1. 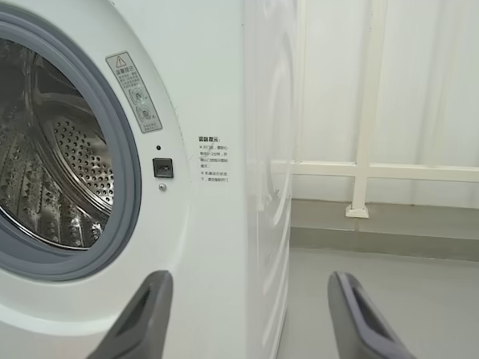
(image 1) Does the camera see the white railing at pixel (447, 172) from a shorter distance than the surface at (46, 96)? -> No.
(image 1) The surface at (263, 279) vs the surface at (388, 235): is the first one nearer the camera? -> Yes.
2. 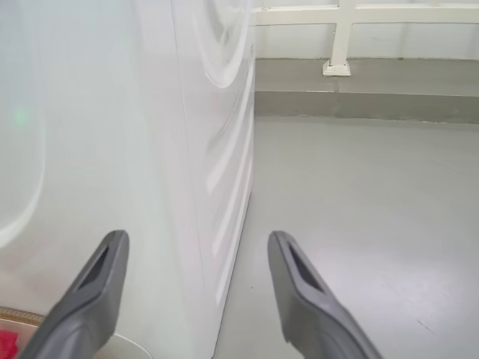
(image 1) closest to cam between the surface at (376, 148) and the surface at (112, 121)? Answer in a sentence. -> Of the surface at (376, 148) and the surface at (112, 121), the camera is closer to the surface at (112, 121).
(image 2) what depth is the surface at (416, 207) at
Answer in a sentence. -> The distance between the lens and the surface at (416, 207) is 28.1 inches.
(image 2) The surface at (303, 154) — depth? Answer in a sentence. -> The surface at (303, 154) appears at a camera distance of 33.8 inches.
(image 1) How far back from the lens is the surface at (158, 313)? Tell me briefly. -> The depth of the surface at (158, 313) is 3.4 inches.
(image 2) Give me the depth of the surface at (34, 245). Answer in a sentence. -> As far as I can tell, the surface at (34, 245) is 10.7 inches from the camera.
